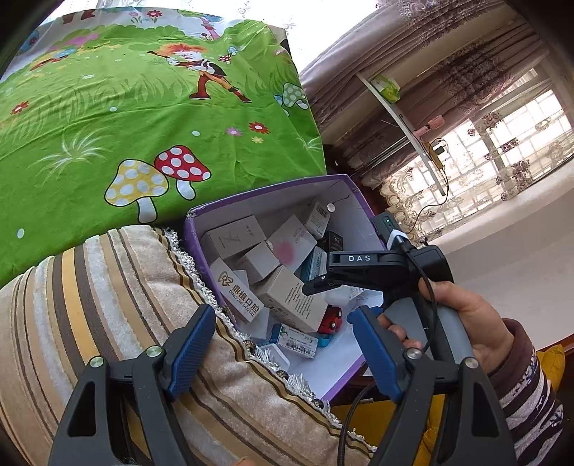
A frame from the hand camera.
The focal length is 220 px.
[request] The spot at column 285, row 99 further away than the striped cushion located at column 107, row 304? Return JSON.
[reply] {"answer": true}
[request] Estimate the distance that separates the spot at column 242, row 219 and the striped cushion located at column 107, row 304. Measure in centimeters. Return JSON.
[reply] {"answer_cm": 23.8}
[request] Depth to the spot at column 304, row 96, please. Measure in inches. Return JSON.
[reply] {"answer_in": 13.8}
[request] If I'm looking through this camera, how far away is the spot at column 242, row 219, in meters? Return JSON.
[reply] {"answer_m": 0.310}
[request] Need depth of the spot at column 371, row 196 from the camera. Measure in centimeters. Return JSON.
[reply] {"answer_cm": 171.1}
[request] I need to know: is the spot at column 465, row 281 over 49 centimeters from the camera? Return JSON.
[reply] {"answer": true}
